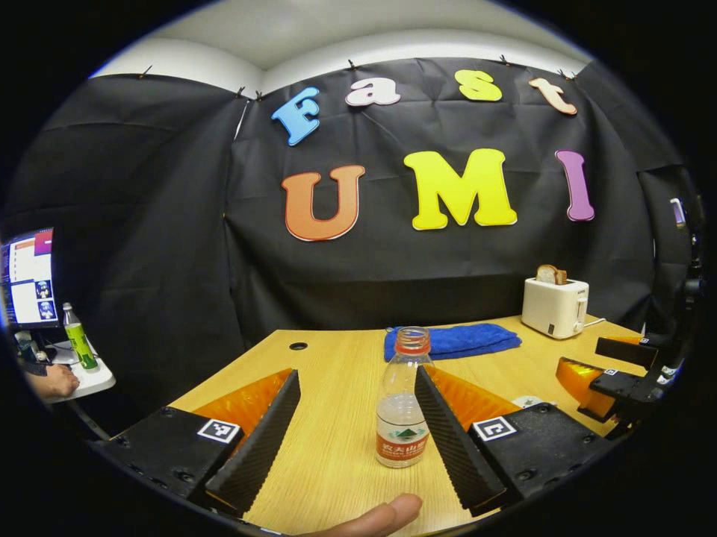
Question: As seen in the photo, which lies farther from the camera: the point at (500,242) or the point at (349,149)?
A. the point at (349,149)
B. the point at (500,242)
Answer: A

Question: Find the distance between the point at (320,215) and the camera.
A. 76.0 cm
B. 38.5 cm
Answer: A

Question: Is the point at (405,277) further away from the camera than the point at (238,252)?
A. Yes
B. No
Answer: B

